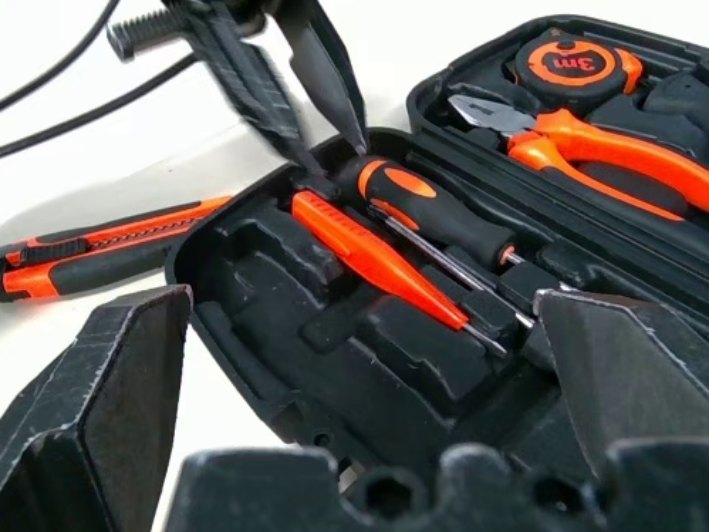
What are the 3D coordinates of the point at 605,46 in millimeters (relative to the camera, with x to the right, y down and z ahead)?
(133, -117, 313)

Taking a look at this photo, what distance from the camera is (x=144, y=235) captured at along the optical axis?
277 millimetres

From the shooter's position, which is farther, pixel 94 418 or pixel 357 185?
pixel 357 185

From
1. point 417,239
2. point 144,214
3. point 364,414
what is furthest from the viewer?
point 144,214

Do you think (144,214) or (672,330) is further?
(144,214)

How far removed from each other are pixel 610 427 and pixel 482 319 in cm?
12.6

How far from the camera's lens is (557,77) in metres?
0.298

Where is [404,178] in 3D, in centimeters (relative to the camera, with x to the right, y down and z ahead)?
(2.2, -4.0, 26.1)

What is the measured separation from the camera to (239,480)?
0.162ft

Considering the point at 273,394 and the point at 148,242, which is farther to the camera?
the point at 148,242

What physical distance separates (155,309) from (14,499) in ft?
0.114

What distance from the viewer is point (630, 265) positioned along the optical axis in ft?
0.700

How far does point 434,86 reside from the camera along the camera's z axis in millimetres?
305

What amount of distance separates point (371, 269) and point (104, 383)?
0.571 feet

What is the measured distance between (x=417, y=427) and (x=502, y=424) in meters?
0.028

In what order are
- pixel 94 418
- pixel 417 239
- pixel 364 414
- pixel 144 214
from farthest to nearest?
pixel 144 214 → pixel 417 239 → pixel 364 414 → pixel 94 418

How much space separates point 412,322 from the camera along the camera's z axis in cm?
21.3

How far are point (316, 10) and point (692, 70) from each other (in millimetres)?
190

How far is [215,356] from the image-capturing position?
8.12 inches

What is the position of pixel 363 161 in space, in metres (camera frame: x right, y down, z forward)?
(0.004, -0.050, 0.277)

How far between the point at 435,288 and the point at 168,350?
0.481 ft

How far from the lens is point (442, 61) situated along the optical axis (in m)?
0.369

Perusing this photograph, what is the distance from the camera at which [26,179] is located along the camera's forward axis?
333 mm
